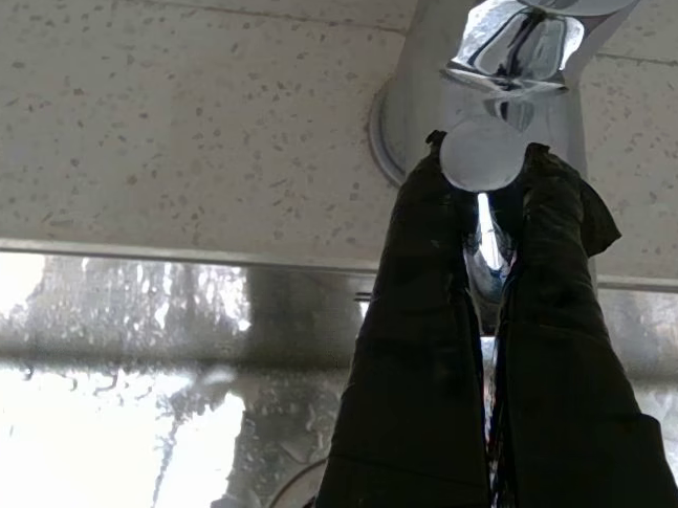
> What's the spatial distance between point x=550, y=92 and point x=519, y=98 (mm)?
9 millimetres.
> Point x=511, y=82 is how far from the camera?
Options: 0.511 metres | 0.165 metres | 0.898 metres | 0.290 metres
0.165 metres
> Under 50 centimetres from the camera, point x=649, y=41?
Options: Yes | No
Yes
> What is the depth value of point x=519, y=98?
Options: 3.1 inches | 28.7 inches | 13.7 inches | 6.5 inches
6.5 inches
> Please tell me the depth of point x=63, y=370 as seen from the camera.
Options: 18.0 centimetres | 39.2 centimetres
39.2 centimetres
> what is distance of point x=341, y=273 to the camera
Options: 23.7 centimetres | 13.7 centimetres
23.7 centimetres
